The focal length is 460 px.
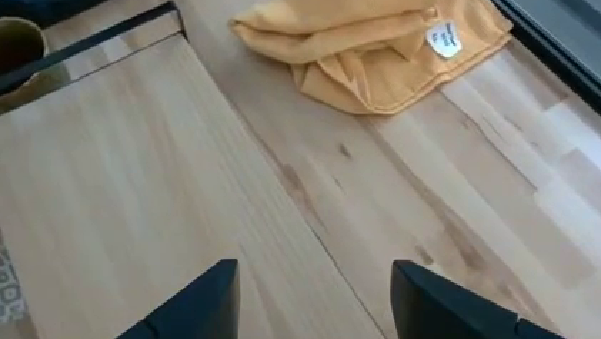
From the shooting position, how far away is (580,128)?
0.545 m

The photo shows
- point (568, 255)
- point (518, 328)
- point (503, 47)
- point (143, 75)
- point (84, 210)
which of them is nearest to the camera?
point (518, 328)

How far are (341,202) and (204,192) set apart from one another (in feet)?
0.640

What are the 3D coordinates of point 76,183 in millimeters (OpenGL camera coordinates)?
(-171, -11, -347)

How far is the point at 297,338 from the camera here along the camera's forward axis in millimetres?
299

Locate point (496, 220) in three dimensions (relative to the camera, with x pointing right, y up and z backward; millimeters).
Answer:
(206, -54, -493)

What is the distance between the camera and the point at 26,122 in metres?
0.373

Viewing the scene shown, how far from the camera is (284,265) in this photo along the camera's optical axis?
1.055 ft

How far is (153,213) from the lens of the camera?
0.338 meters

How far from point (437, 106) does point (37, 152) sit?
42.3cm

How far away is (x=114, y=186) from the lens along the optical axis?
0.348m

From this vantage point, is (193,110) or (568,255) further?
(568,255)

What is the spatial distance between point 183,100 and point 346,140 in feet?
0.706

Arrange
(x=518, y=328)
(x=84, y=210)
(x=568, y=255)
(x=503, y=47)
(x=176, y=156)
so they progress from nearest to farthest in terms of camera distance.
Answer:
(x=518, y=328) < (x=84, y=210) < (x=176, y=156) < (x=568, y=255) < (x=503, y=47)

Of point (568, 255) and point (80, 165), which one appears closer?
point (80, 165)

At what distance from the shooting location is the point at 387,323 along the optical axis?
17.47 inches

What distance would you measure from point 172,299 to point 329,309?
0.242 metres

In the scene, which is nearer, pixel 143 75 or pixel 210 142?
pixel 210 142

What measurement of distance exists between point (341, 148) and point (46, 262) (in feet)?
1.069

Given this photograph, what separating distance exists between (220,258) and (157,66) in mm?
181

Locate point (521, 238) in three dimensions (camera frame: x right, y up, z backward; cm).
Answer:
(22.9, -7.1, -48.4)

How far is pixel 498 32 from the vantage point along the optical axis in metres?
0.600

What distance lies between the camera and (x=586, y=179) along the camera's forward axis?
1.689 feet
